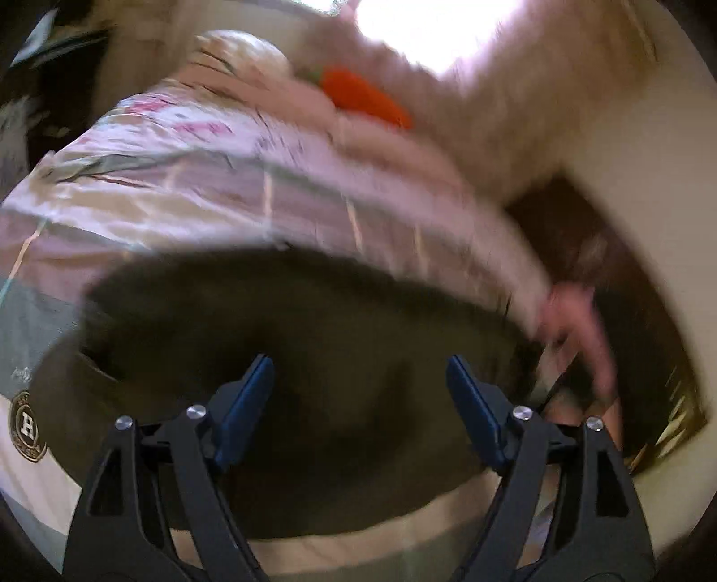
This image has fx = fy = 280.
Which would the camera see as farther away: pixel (583, 318) or the orange carrot-shaped cushion near (368, 96)? orange carrot-shaped cushion near (368, 96)
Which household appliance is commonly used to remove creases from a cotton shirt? An iron
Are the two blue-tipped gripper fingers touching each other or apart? The two blue-tipped gripper fingers are apart.
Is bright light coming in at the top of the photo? Yes, bright light is coming in at the top of the photo.
Quick check: how far is pixel (360, 79) from the striped bed cover near (201, 201), in cm? No need to be exact. 104
What's the 3D distance the orange carrot-shaped cushion near (368, 96) to pixel (467, 250), in cm? No need to be exact. 82
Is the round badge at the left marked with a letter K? No, the round badge at the left is marked with a letter H.
